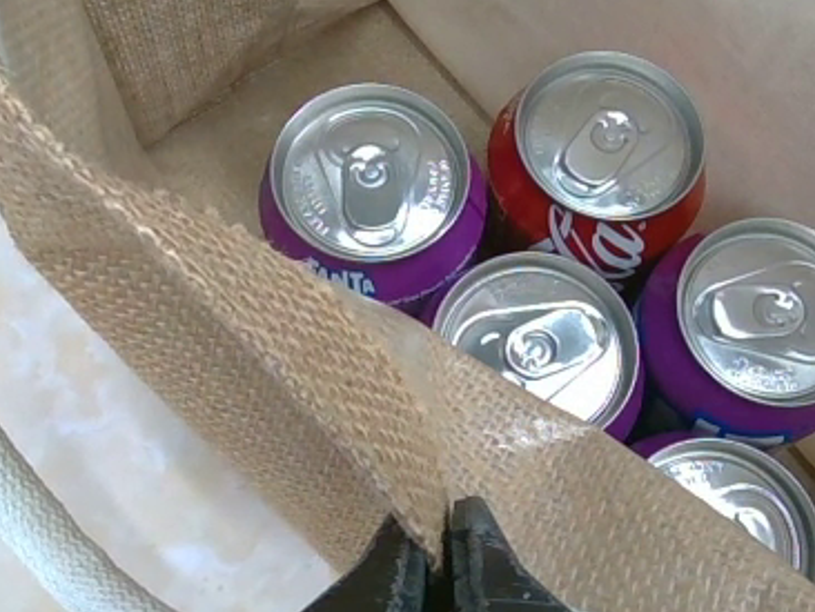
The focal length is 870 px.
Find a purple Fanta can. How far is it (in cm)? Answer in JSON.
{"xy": [751, 312], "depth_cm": 23.1}
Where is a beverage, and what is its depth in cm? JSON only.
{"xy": [533, 317], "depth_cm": 22.7}
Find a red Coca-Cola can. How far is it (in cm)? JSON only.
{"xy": [597, 145], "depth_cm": 24.0}
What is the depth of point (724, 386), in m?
0.224
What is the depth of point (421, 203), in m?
0.237
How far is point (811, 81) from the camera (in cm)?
24.2
